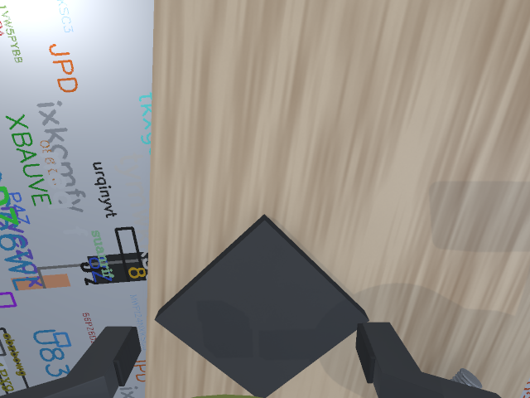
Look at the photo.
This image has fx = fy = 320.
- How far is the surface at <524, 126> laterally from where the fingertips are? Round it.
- Right by 5 inches.
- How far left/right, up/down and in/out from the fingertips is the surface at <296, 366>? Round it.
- Right by 1 inch / down by 2 inches / forward by 1 inch.
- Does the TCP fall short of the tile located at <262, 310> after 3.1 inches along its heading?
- No.
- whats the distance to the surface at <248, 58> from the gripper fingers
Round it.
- 4 inches.
